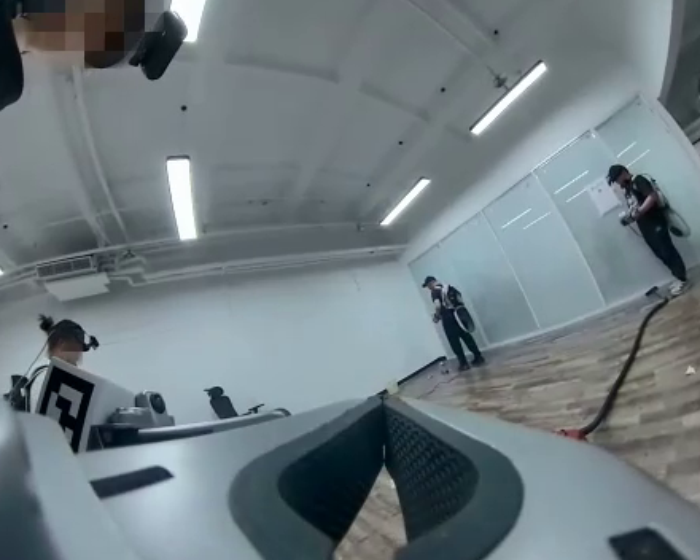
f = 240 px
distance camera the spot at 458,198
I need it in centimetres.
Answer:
Estimated at 421.9cm.
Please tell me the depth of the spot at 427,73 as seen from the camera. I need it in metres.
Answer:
About 2.539m from the camera.
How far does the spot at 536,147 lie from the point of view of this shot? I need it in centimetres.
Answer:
Estimated at 282.2cm.
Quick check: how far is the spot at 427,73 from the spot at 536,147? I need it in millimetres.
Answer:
That's roughly 2029mm.
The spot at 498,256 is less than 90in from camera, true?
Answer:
Nope
